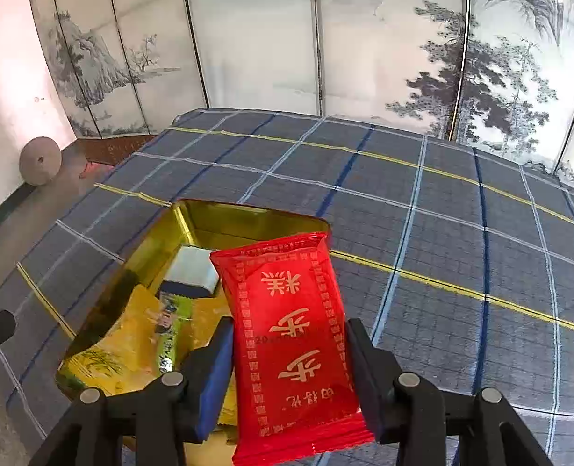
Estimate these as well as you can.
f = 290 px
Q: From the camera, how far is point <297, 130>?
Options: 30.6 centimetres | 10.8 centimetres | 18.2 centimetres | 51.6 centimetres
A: 51.6 centimetres
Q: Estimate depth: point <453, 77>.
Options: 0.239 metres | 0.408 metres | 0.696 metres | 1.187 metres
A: 0.696 metres
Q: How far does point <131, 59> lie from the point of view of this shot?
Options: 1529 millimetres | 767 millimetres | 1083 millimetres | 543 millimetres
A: 1083 millimetres
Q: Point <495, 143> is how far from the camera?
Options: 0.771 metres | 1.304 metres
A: 0.771 metres
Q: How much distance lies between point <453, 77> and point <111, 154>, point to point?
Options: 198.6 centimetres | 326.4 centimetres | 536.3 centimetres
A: 198.6 centimetres
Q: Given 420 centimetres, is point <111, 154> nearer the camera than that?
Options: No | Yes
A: Yes
